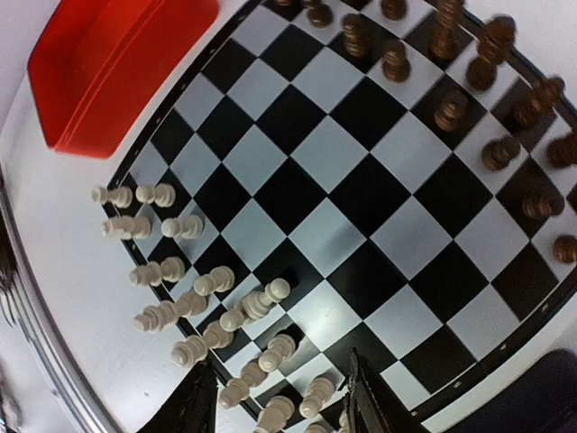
Side offset from my fingertips to the cream-white pawn near (x=321, y=388)? 0.9 in right
How much higher or lower than the tool line is the board near (x=321, y=175), as seen by the wrist camera? 1.3 in up
Identify whether the board near (x=321, y=175) is left or right of the gripper in the image. right
Quick one: in the hand's frame, is the cream-white pawn near (x=321, y=388) up or down from the tool line, and how far? 2.8 in down
If the end effector travels 1 in straight along where it's pointed, does it stop short of the cream-white pawn near (x=321, y=388)? Yes or no? yes
